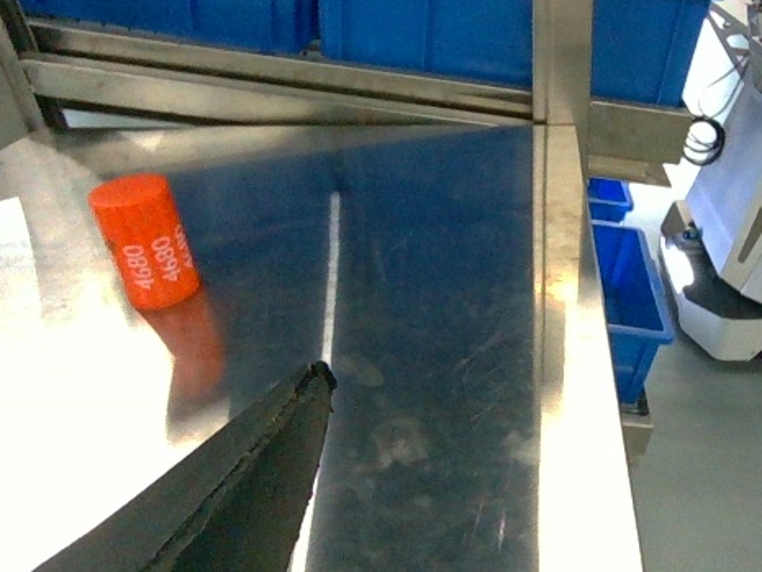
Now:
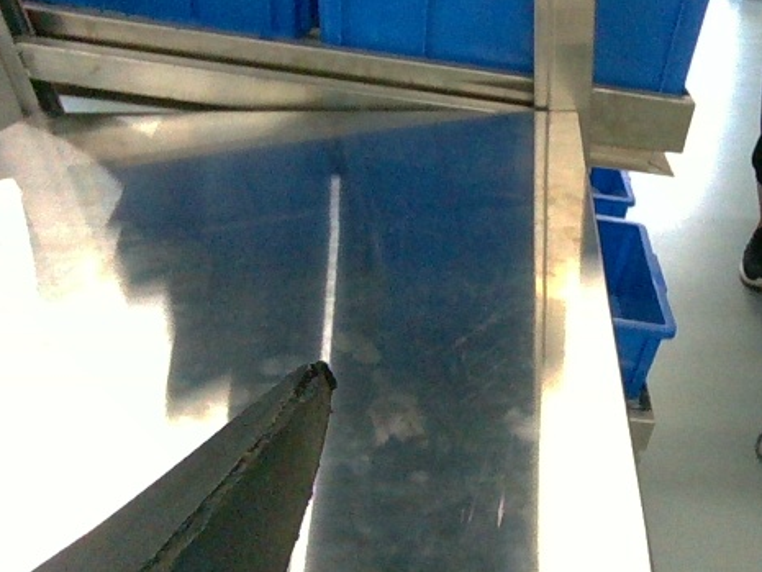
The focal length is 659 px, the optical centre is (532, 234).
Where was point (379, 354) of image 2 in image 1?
[382, 378]
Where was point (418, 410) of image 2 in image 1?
[421, 434]
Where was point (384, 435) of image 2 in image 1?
[387, 459]
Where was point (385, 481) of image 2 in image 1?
[389, 505]
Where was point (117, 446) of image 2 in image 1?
[126, 471]
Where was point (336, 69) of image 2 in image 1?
[337, 83]
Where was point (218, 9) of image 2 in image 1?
[219, 22]
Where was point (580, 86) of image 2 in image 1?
[578, 98]
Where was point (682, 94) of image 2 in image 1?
[679, 106]
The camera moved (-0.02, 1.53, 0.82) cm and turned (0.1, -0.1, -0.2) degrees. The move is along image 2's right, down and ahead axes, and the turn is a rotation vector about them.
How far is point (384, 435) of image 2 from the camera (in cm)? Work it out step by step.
Match in image 1: (387, 459)
Lens distortion: small
Corrected for the turn = (387, 459) rotated by (-0.1, 0.1, 0.2) degrees = (387, 460)
Shift in y = 460 - 435 = 25 px
Pixels from centre = 460 - 234 = 226 px
Depth = (focal length * move down - pixels from centre * move ahead) / shift = (659 * 1.53 - 226 * 0.82) / 25 = (1008.27 - 185.32) / 25 = 822.95 / 25 = 32.9 cm
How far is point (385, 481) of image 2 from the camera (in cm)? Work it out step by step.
Match in image 1: (389, 505)
Lens distortion: small
Corrected for the turn = (389, 505) rotated by (-0.1, 0.1, 0.2) degrees = (389, 506)
Shift in y = 506 - 481 = 25 px
Pixels from centre = 506 - 234 = 272 px
Depth = (focal length * move down - pixels from centre * move ahead) / shift = (659 * 1.53 - 272 * 0.82) / 25 = (1008.27 - 223.04) / 25 = 785.23 / 25 = 31.4 cm
